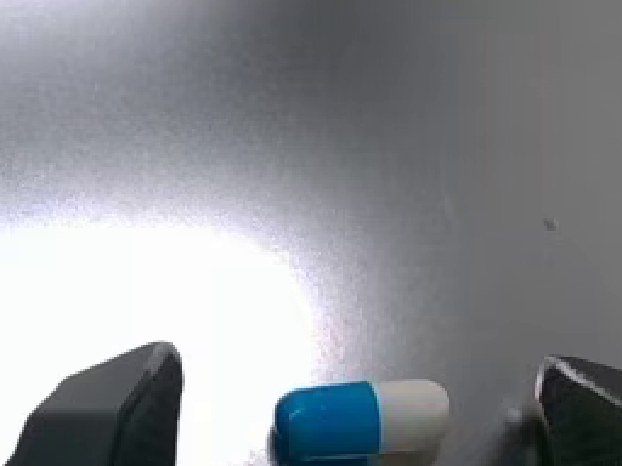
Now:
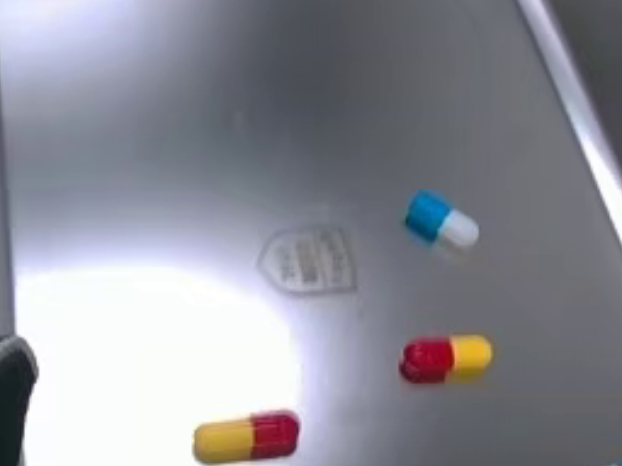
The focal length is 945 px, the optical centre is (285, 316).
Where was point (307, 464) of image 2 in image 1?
out of view
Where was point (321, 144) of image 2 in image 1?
out of view
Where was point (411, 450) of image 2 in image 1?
out of view
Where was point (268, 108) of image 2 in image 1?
[506, 174]
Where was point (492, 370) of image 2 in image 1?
out of view
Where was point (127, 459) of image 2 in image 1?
out of view
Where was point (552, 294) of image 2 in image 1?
out of view
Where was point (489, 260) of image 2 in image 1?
out of view
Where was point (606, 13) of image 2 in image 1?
out of view
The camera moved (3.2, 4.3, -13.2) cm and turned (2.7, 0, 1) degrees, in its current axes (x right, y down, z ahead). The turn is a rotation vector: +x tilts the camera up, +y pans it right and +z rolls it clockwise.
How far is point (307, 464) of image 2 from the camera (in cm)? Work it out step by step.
In image 1: out of view, so can't triangulate
Depth: about 20.4 cm
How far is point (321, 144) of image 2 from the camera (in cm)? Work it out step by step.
In image 1: out of view, so can't triangulate
Depth: about 24.6 cm
